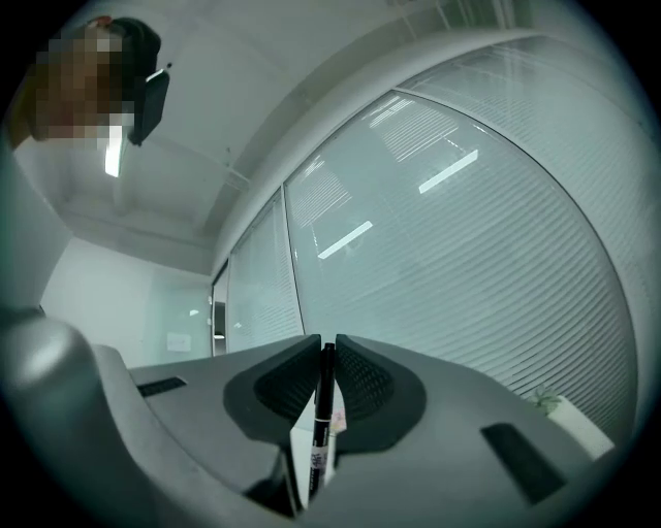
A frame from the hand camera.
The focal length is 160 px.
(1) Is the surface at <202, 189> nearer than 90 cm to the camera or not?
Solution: No
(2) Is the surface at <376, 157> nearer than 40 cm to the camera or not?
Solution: No
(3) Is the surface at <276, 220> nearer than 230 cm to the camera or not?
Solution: Yes
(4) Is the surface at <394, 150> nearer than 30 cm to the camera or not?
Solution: No
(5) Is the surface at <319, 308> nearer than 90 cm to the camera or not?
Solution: Yes
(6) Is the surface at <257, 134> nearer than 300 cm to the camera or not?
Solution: Yes
